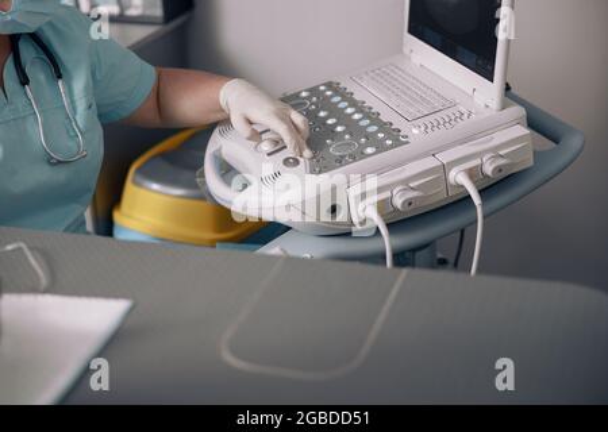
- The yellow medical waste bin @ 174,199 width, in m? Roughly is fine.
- I'd say 0.32 meters.
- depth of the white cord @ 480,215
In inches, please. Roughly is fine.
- About 91 inches.
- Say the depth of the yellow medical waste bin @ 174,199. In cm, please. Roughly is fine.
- Around 316 centimeters.
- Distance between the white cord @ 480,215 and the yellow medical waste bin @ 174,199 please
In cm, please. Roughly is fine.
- Somewhere around 106 centimeters.
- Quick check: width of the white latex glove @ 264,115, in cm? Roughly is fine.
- About 9 centimeters, judging by the image.
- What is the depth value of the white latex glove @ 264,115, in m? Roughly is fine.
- It's about 2.42 meters away.
